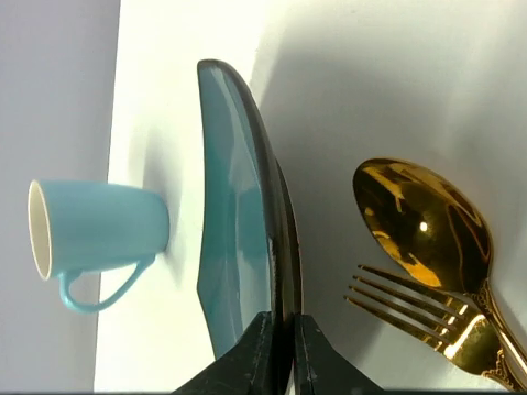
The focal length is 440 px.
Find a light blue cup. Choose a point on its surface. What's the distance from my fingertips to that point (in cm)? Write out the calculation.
Where the fingertips would meet: pixel (283, 323), depth ≈ 14.9 cm
Light blue cup: pixel (100, 237), depth ≈ 35.4 cm
Forward = object depth − fingertip depth = 35.4 − 14.9 = 20.5 cm
Right of the fingertips ≈ -15.0 cm
Down from the fingertips ≈ -4.1 cm
Distance = √(forward² + right² + down²) = √(20.5² + (-15.0)² + (-4.1)²) = 25.7 cm
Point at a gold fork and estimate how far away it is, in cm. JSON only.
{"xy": [420, 313], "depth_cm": 19.2}
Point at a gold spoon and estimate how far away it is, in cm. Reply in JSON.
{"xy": [424, 237], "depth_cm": 16.6}
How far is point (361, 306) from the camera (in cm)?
22.3
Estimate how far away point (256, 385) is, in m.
0.090
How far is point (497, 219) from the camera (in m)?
0.165
